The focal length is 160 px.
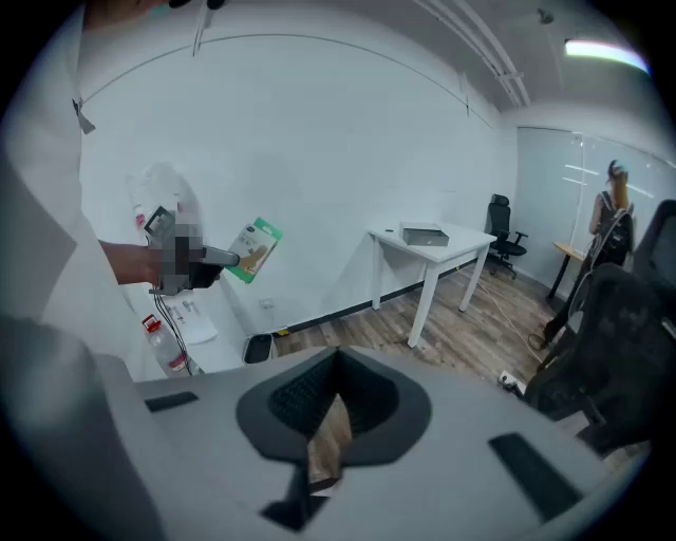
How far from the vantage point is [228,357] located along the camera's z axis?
2.342 feet

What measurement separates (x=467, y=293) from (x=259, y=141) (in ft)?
5.897

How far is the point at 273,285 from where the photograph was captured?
3.072 feet

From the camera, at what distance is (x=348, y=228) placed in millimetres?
994

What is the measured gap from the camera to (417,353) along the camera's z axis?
0.957 metres

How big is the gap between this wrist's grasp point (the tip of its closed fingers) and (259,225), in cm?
28.0

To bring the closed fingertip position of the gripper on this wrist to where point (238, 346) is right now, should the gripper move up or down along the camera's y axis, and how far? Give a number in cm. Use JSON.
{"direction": "down", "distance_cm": 40.3}

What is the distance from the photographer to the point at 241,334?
2.931 feet

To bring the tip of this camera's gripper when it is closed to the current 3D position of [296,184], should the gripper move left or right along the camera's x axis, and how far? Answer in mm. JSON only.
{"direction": "left", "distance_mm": 220}

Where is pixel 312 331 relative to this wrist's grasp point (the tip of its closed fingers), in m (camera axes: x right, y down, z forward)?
(-0.198, 0.423, 1.051)

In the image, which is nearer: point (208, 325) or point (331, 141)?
point (208, 325)

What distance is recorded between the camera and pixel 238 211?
27.99 inches

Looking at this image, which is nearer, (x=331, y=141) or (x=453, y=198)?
(x=331, y=141)

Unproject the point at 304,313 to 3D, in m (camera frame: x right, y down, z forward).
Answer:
(-0.247, 0.320, 1.108)

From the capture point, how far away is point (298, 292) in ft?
3.357

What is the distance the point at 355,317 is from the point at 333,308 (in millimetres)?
219

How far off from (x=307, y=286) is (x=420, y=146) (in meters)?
1.336

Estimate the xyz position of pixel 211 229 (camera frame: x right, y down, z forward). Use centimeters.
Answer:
(-65.7, -20.0, 68.4)

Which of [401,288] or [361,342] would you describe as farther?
[401,288]

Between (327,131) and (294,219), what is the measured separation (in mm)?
528

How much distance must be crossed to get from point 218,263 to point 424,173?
1.405 metres

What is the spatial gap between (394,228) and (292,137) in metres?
0.844

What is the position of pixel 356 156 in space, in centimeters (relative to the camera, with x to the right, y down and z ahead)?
(10.3, -66.4, 83.2)

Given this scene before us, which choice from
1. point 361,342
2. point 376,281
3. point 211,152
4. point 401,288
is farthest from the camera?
point 401,288

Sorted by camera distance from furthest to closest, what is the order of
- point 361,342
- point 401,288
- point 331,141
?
point 401,288
point 361,342
point 331,141

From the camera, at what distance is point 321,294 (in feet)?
3.620

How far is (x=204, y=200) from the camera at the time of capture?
0.615m
